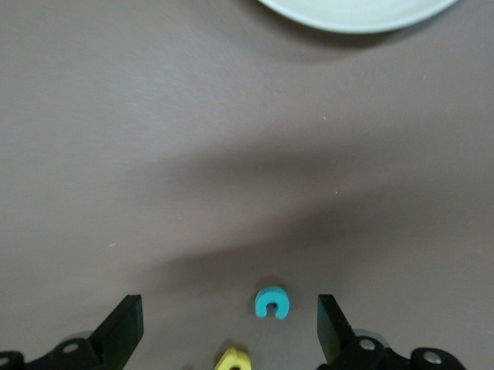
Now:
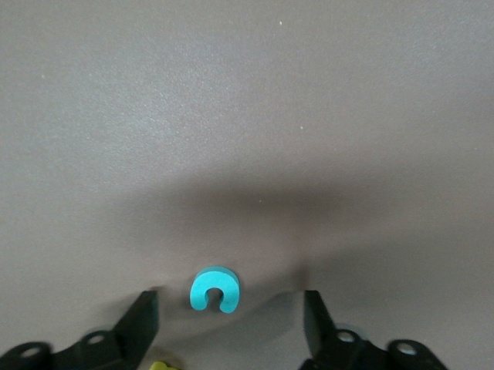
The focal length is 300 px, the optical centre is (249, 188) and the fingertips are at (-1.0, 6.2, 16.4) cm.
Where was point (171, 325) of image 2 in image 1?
[241, 324]
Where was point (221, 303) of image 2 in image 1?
[276, 312]
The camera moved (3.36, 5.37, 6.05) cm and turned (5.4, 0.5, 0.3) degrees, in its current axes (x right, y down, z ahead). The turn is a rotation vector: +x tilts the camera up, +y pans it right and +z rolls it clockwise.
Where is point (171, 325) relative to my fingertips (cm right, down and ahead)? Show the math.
In image 1: (241, 324)
Lens distortion: small
With the camera's turn undone = (241, 324) rotated by (-5.4, -0.5, -0.3) degrees = (239, 360)
Parallax in x = 239 - 171 = 68 px
Pixels from centre = 239 - 249 = -10 px
Depth = (focal length · move right - pixels from centre · move ahead) / parallax = (300 · 3.36 - (-10) · 6.05) / 68 = (1008 - (-60.5)) / 68 = 1068.5 / 68 = 15.7 cm
Right of the camera = (x - centre x) · depth / focal length = (171 - 249) · 15.7 / 300 = -4.1 cm
Down from the camera = (y - centre y) · depth / focal length = (325 - 188) · 15.7 / 300 = 7.2 cm
Offset = (right, down, depth) - fingertips = (-4.1, 7.2, 15.7) - (-1.0, 6.2, 16.4) = (-3.1, 1.0, -0.7) cm
Between the fingers? maybe
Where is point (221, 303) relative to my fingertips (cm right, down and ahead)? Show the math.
In image 1: (276, 312)
Lens distortion: small
With the camera's turn undone = (276, 312) rotated by (-5.4, -0.5, -0.3) degrees = (275, 346)
Parallax in x = 275 - 221 = 54 px
Pixels from centre = 275 - 249 = 26 px
Depth = (focal length · move right - pixels from centre · move ahead) / parallax = (300 · 3.36 - 26 · 6.05) / 54 = (1008 - 157.3) / 54 = 850.7 / 54 = 15.8 cm
Right of the camera = (x - centre x) · depth / focal length = (221 - 249) · 15.8 / 300 = -1.5 cm
Down from the camera = (y - centre y) · depth / focal length = (303 - 188) · 15.8 / 300 = 6.1 cm
Offset = (right, down, depth) - fingertips = (-1.5, 6.1, 15.8) - (-1.0, 6.2, 16.4) = (-0.5, -0.1, -0.6) cm
Between the fingers? yes
